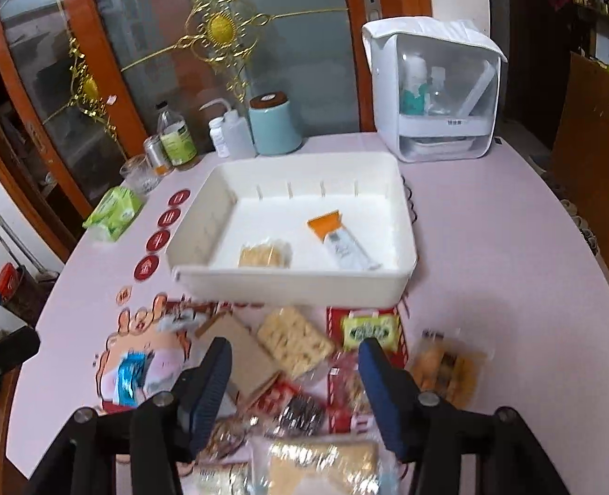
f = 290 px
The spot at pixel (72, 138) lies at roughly 27.2 inches from the camera.
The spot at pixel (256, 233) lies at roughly 18.3 inches from the camera.
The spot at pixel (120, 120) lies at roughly 24.7 inches from the camera.
